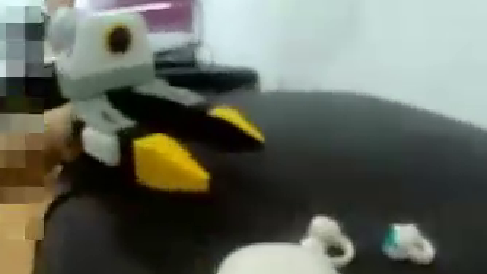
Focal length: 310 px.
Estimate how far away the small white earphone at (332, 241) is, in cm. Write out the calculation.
True size ≈ 2.8 cm
Opposite edges: (309, 226), (354, 256)
Size in pixels = √((354 - 309)² + (256 - 226)²) = 54 px
Distance from the camera = focal length × true size / size in pixels = 310 × 2.8 / 54 = 16.1 cm
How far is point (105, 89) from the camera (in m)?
0.204
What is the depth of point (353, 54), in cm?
84.2
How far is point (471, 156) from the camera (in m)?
0.342
